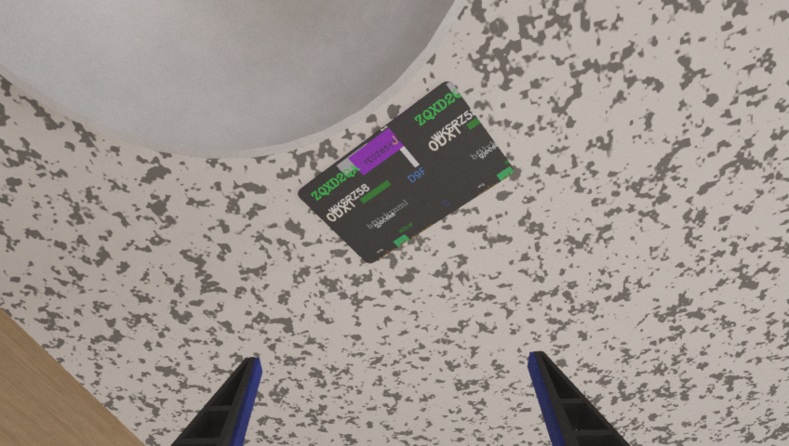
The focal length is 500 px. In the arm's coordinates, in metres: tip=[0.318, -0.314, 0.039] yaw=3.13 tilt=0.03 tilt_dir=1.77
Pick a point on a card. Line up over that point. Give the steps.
Card: pixel (407, 175)
Going straight down, the gripper lands at: (390, 194)
Offset right in the image ≈ 0.008 m
Offset up in the image ≈ 0.010 m
Image right, in the arm's axes = (cos(yaw), sin(yaw)) = (cos(3.13), sin(3.13)) = (-1.000, 0.012)
Image up, in the arm's axes = (-sin(yaw), cos(yaw)) = (-0.012, -1.000)
Move = offset right × image right + offset up × image up = 0.008 × (-1.000, 0.012) + 0.010 × (-0.012, -1.000) = (-0.008, -0.010) m
Target = tip + move = (0.318, -0.314) + (-0.008, -0.010) = (0.310, -0.324) m
Length of the move = √((-0.008)² + (-0.010)²) = 0.013 m
Lined up before moving (within 0.02 m)? 0.013 < 0.02, so yes
